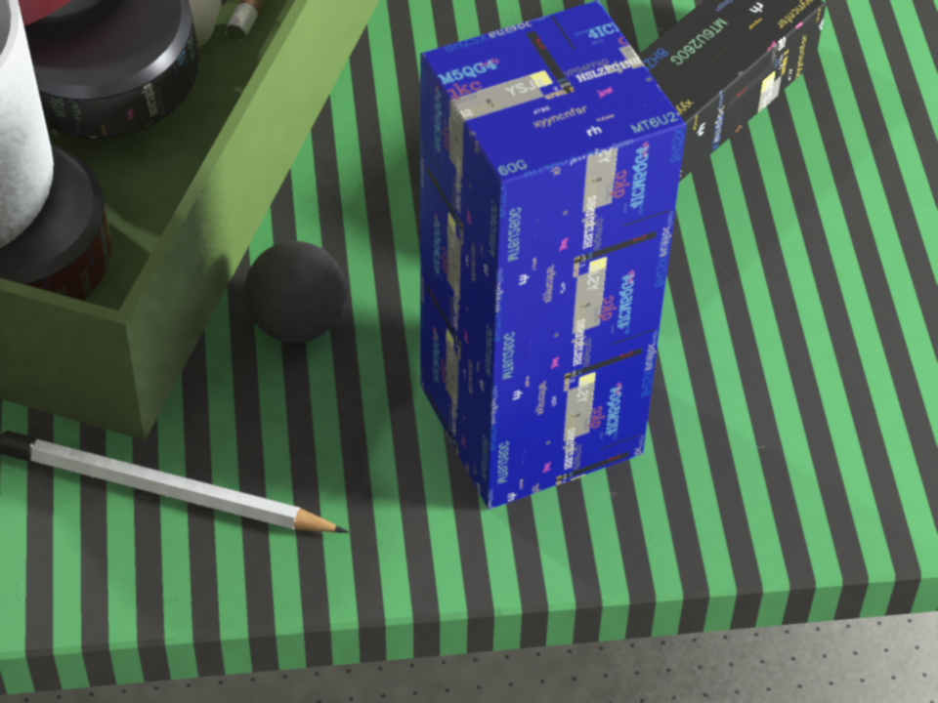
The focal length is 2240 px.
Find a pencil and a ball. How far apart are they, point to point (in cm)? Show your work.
Pencil: at (162, 483), depth ≈ 88.9 cm
Ball: at (295, 291), depth ≈ 91.5 cm
Offset in the image plane ≈ 9.2 cm
Depth offset = 91.5 - 88.9 = 2.6 cm
Straight-line distance = √(offset in the image plane² + depth offset²) = √(9.2² + 2.6²) = 9.6 cm
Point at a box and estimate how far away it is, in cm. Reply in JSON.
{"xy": [543, 247], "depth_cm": 78.1}
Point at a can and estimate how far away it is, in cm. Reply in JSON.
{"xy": [112, 64], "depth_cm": 96.6}
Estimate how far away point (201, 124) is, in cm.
102.2
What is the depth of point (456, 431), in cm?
90.1
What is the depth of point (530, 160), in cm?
75.1
